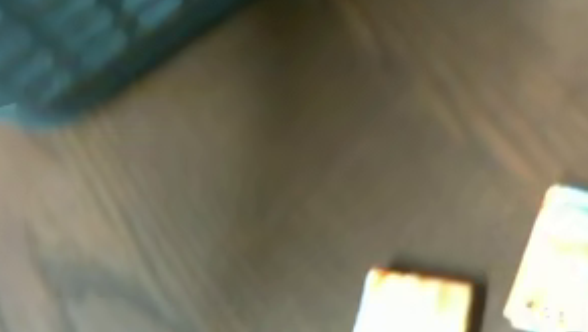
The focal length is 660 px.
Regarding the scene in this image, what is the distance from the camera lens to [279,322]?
0.356m

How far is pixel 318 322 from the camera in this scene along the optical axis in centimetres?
35.2

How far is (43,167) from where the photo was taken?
0.415 m

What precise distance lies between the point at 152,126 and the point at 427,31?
0.177m

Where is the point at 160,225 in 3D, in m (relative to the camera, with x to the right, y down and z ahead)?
(-0.073, 0.034, 0.388)

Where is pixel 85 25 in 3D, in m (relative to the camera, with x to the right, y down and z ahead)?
(-0.101, -0.070, 0.345)

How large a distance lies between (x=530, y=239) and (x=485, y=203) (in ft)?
0.104

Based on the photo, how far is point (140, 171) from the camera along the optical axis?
1.323 ft

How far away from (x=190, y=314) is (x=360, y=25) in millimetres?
200

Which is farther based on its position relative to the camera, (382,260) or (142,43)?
(142,43)

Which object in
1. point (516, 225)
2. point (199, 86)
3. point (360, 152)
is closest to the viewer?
point (516, 225)

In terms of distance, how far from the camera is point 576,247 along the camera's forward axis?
0.307 metres

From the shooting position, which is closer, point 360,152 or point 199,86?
point 360,152

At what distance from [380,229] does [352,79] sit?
3.77 inches

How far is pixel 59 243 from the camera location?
15.57 inches

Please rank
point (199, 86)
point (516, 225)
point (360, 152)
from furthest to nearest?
point (199, 86)
point (360, 152)
point (516, 225)

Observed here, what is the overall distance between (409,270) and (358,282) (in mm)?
28

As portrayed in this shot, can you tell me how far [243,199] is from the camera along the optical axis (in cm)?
38.5

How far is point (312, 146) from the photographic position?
0.389 metres

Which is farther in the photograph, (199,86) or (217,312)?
(199,86)

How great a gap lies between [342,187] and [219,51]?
0.121 meters

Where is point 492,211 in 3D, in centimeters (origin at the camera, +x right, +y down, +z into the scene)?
(11.1, 2.6, 35.4)

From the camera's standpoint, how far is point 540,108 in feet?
1.217
